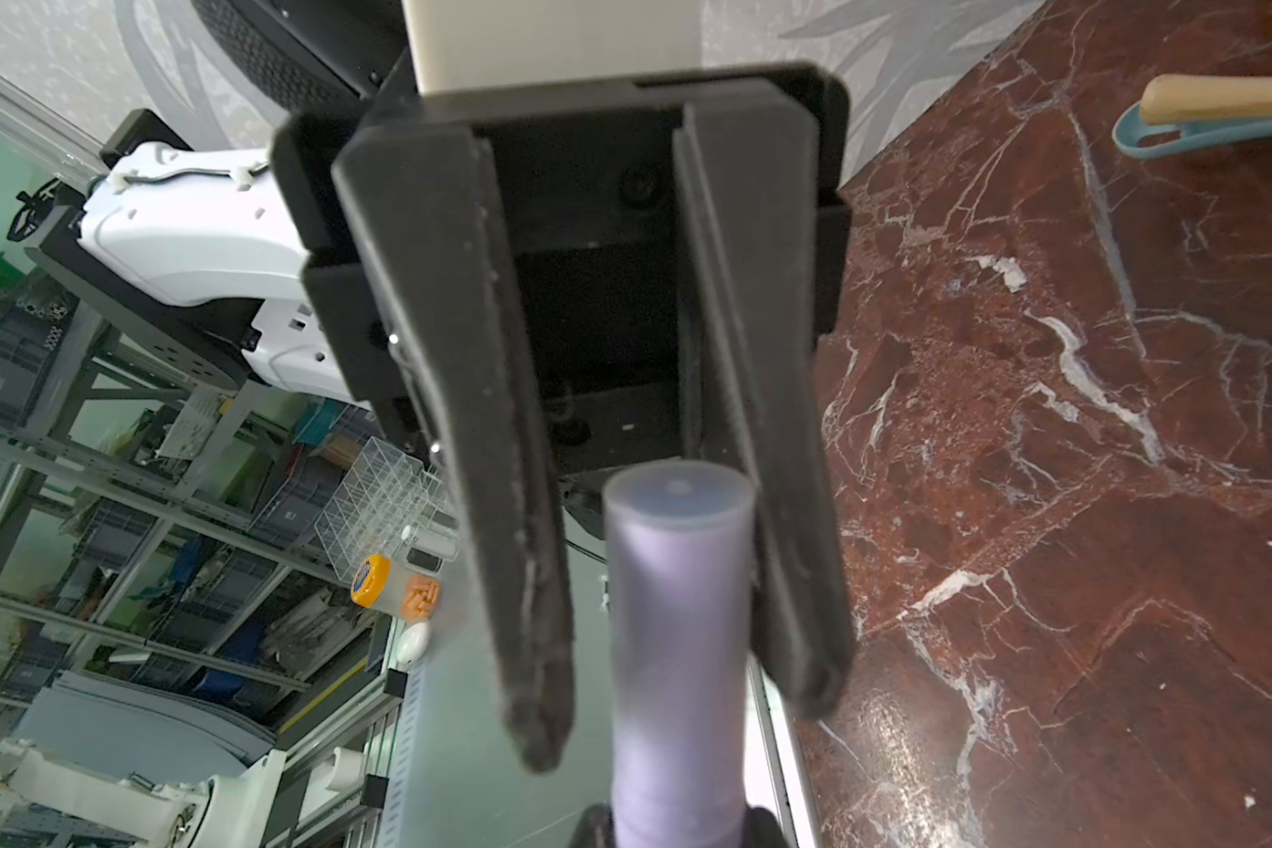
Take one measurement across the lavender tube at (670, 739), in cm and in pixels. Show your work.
Real span ≈ 1.5 cm
Endpoints: (614, 739), (743, 739)
Span in pixels = 743 − 614 = 129 px
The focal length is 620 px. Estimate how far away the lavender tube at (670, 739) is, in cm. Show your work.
Depth = focal length × real span / span in pixels = 620 × 1.5 / 129 = 7.2 cm
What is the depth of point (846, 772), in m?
0.339
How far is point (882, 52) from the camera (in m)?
0.571
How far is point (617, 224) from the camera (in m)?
0.105
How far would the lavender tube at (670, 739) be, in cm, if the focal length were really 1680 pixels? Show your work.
Depth = focal length × real span / span in pixels = 1680 × 1.5 / 129 = 19.5 cm
